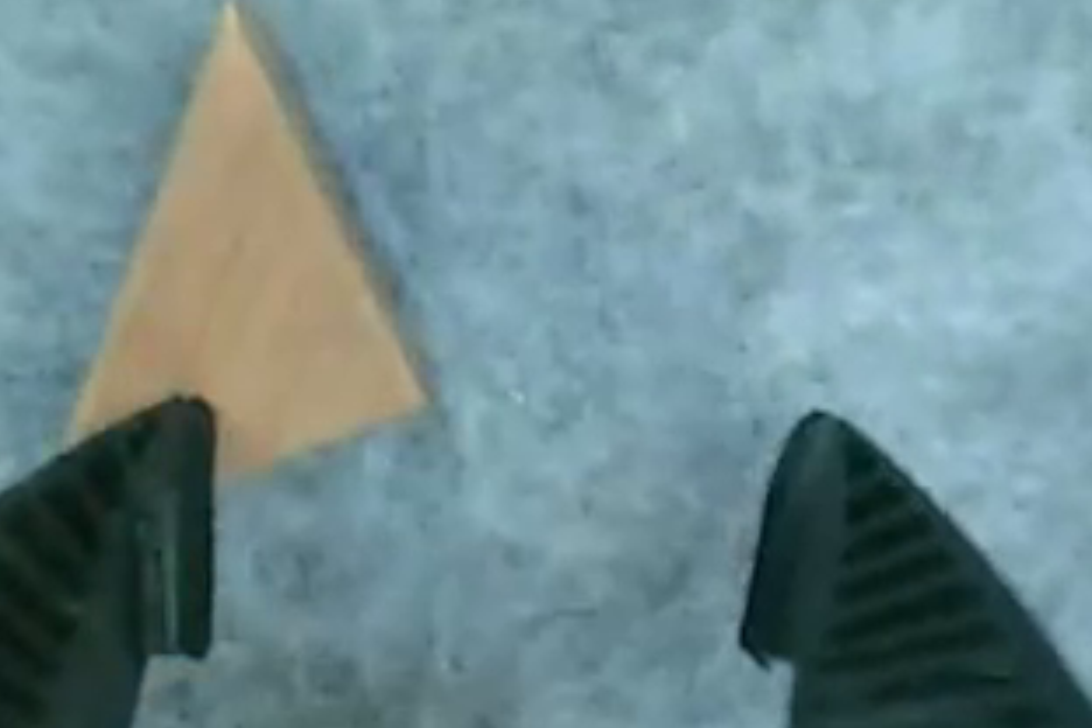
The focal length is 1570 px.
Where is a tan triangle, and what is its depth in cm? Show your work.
Position in the image: (250, 278)
Endpoints: (147, 217), (393, 307)
Apparent span = √((393 − 147)² + (307 − 217)²) = 262 px
Actual span ≈ 2.1 cm
Depth = focal length × actual span / apparent span = 1570 × 2.1 / 262 = 12.6 cm
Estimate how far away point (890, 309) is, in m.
0.123
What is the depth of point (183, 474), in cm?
11.3
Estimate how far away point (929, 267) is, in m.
0.121
